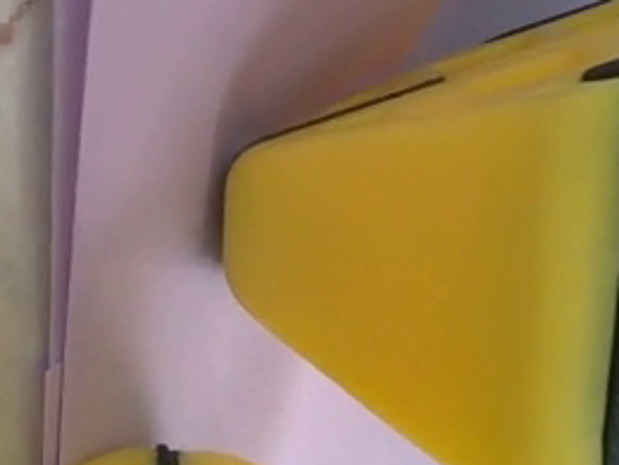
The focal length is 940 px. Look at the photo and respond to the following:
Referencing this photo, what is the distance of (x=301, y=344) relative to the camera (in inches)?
3.42

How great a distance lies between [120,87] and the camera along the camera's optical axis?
8.0cm

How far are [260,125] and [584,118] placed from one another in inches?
1.51

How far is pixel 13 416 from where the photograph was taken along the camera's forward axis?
81 millimetres

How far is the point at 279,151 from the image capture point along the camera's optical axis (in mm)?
85

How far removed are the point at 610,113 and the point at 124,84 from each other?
1.54 inches

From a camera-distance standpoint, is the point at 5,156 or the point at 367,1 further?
the point at 367,1

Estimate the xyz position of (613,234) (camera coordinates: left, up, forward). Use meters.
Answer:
(-0.020, 0.000, 0.068)

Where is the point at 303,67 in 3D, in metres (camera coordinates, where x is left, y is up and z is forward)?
(0.001, 0.017, 0.100)

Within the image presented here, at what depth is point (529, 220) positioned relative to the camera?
69mm

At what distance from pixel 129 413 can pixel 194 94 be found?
0.103ft

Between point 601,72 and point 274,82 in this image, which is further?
point 274,82

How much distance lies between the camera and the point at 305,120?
97 mm

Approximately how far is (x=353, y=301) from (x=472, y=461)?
0.016m

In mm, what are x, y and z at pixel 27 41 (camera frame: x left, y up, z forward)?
(22, 15, 72)

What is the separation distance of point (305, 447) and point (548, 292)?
0.055m

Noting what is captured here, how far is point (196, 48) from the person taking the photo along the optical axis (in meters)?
0.086

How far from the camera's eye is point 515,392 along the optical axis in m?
0.072

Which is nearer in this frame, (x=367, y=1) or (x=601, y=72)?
(x=601, y=72)

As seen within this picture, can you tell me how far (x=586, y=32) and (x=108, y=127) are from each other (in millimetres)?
46

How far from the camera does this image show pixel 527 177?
0.069 m
